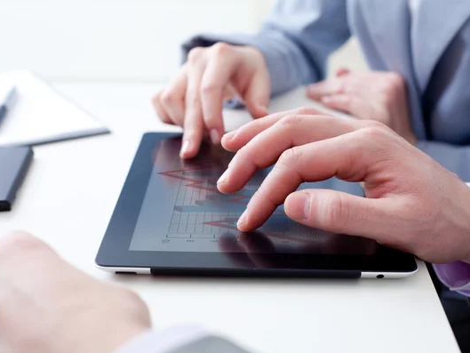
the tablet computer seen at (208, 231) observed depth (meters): 0.497
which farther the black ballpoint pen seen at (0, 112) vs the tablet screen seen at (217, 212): black ballpoint pen
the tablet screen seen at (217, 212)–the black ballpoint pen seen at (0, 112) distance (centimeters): 24.8
